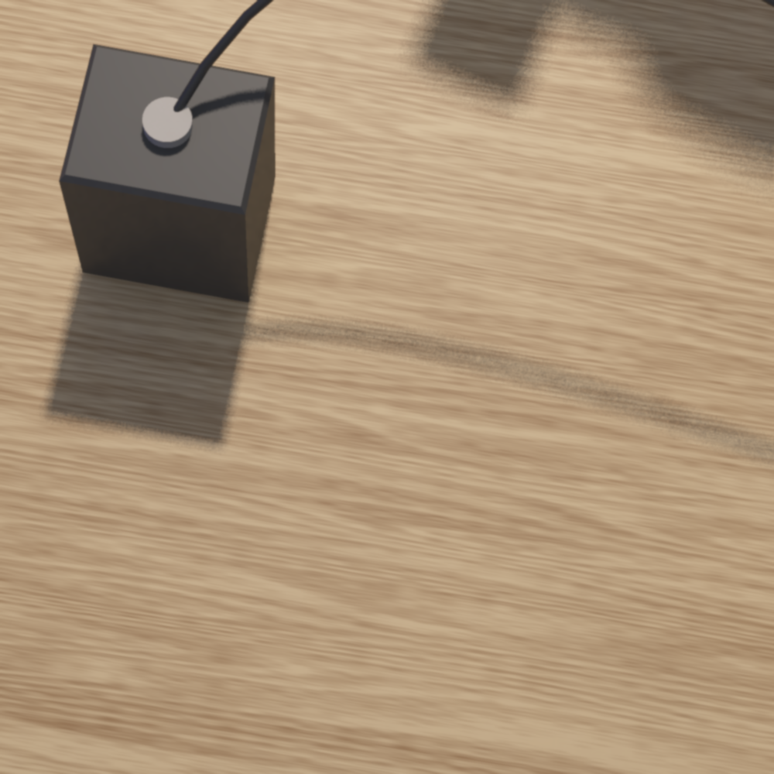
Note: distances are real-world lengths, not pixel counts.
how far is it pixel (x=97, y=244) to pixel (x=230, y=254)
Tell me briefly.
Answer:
Roughly 5.3 centimeters in a straight line.
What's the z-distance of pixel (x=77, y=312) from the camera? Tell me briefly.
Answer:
Estimated at 75.6 centimeters.
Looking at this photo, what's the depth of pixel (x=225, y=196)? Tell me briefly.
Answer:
Roughly 67.7 centimeters.
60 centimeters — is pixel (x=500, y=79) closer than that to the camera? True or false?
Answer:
False.
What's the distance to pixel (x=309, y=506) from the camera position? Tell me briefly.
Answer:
73.7 centimeters or so.
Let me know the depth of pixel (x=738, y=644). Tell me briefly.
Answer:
Roughly 72.9 centimeters from the viewpoint.
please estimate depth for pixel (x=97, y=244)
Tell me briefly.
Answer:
72.9 centimeters from the camera.
